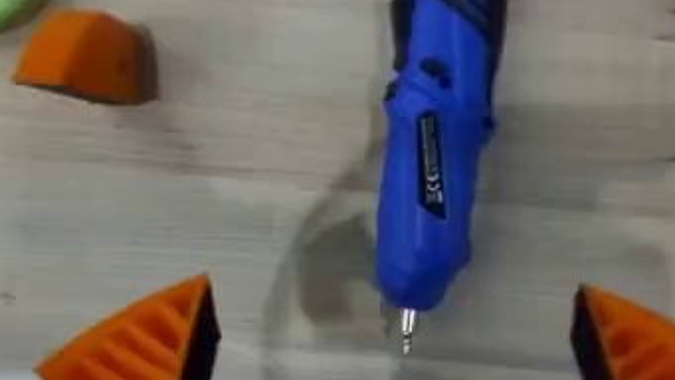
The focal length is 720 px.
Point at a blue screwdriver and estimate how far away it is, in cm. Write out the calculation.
Position in the image: (448, 16)
Endpoints: (388, 136), (485, 142)
Apparent span = √((485 - 388)² + (142 - 136)²) = 97 px
True span ≈ 4.7 cm
Distance from the camera = focal length × true span / apparent span = 720 × 4.7 / 97 = 34.9 cm
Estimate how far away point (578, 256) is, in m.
0.388
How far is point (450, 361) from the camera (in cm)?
39.6
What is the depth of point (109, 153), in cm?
38.1
